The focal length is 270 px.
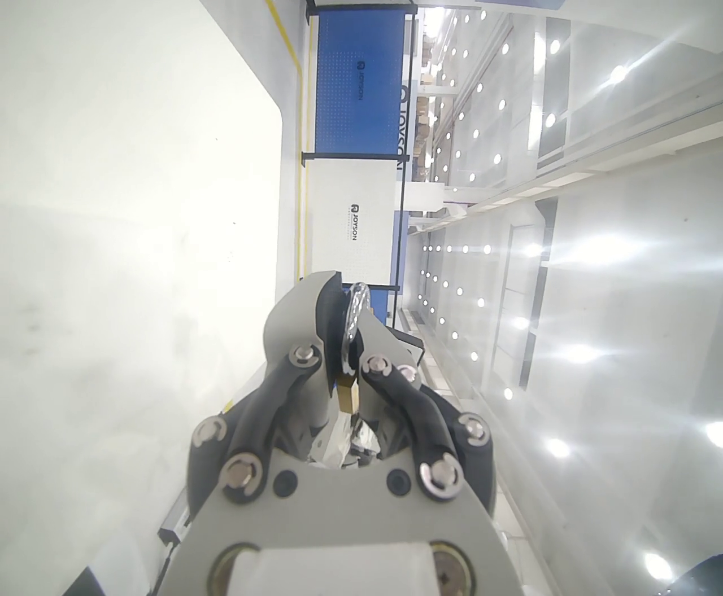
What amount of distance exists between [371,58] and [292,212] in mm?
1783

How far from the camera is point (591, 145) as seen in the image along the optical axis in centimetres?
299.8

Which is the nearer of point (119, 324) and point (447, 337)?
point (119, 324)

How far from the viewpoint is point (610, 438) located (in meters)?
2.816

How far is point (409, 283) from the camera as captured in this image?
6.941m

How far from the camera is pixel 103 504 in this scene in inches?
9.51

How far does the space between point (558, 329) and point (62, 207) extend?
15.208 ft

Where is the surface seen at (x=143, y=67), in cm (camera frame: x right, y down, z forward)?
(-20.2, -22.4, 24.0)

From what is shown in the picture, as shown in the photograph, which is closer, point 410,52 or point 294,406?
point 294,406

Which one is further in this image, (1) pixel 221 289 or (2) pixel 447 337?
(2) pixel 447 337

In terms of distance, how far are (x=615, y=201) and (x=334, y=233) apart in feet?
10.494

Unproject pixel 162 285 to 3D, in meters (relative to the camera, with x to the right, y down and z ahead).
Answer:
(-0.217, -0.014, 0.304)

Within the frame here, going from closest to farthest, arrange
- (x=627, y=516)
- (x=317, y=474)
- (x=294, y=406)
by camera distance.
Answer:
(x=317, y=474)
(x=294, y=406)
(x=627, y=516)

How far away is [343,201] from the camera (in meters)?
3.035

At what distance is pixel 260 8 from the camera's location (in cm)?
169.6

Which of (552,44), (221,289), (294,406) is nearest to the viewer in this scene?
(294,406)

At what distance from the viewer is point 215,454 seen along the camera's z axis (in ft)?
0.223

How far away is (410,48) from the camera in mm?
2657

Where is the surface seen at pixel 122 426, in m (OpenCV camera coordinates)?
(-0.234, 0.132, 0.261)

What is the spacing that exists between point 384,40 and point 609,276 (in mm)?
3541

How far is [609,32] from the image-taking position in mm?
2438

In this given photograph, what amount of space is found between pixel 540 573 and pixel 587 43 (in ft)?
22.437

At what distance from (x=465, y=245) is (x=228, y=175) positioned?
664.5cm
